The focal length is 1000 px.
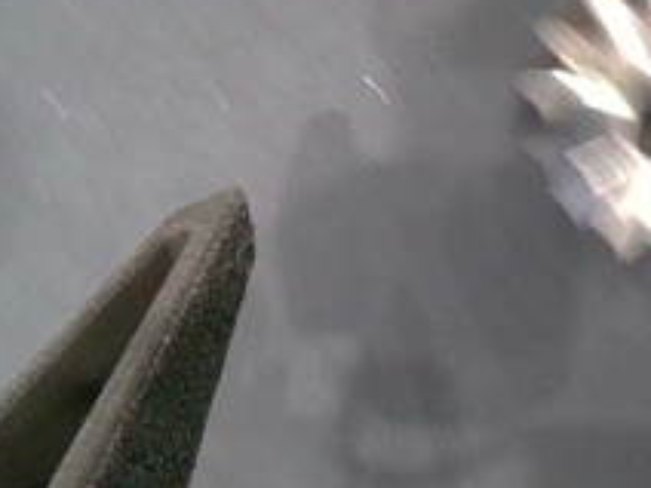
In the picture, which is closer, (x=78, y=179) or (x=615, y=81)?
(x=615, y=81)

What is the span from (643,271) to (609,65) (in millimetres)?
39

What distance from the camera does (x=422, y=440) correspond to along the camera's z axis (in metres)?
0.190

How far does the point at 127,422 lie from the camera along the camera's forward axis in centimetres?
9.0

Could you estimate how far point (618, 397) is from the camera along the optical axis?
0.174 metres

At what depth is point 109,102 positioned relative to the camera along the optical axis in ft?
0.594

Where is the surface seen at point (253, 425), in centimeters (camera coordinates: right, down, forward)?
(-1.3, 3.5, 20.0)

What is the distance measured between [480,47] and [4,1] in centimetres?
7.9

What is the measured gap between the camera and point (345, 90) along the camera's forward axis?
16.7cm

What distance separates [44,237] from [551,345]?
0.094 meters

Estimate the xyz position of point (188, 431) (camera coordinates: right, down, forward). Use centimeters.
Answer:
(-1.3, 1.9, 10.4)

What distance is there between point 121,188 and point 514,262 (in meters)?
0.070

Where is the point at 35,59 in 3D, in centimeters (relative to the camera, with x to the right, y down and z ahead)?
(-4.7, -3.1, 18.2)

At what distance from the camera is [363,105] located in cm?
16.7

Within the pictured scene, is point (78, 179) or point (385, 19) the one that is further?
point (78, 179)

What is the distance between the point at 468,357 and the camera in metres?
0.180

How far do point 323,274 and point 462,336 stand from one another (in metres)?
0.027

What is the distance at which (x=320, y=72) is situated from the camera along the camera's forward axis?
0.167 metres

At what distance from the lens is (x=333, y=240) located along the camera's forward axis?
179 mm

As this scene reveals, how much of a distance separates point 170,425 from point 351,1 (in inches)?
3.33
